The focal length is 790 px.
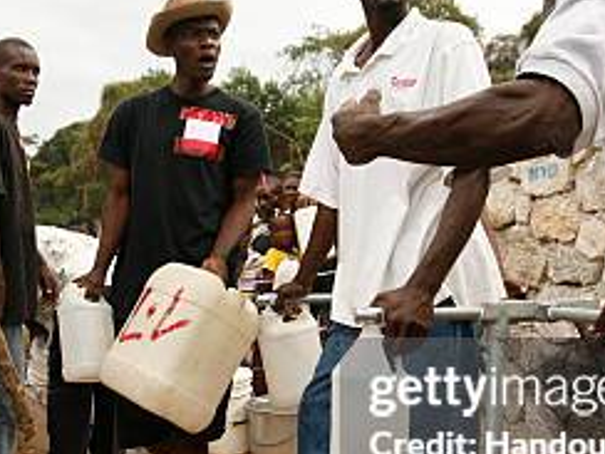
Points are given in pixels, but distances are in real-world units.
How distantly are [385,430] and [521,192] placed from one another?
11.1 ft

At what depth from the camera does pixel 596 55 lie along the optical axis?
48.1 inches

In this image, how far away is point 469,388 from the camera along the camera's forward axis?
2.22m

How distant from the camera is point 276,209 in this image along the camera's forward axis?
824 cm

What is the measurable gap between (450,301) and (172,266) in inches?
38.5

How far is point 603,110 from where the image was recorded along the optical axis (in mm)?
1287

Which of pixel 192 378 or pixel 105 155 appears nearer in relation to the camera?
pixel 192 378

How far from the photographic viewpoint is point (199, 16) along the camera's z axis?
3184 mm

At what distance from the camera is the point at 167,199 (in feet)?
10.2

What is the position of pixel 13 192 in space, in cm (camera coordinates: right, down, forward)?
(-127, -15, 332)

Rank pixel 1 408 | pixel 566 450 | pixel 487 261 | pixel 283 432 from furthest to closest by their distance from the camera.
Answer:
pixel 283 432 > pixel 1 408 > pixel 487 261 > pixel 566 450

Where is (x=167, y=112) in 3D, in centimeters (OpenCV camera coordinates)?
(-56, -47, 320)

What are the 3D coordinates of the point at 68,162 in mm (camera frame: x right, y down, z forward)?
(-7835, -2144, 25547)

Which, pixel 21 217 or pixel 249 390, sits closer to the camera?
pixel 21 217

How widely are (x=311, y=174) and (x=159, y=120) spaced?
2.27 ft

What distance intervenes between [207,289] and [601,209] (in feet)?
9.02

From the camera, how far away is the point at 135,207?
3184 millimetres

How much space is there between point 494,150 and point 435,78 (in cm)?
133

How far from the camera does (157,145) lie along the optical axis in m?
3.16

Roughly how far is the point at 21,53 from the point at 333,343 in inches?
86.3

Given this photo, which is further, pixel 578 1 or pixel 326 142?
pixel 326 142

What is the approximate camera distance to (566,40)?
1233mm

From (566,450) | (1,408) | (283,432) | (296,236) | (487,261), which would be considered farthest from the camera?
(296,236)
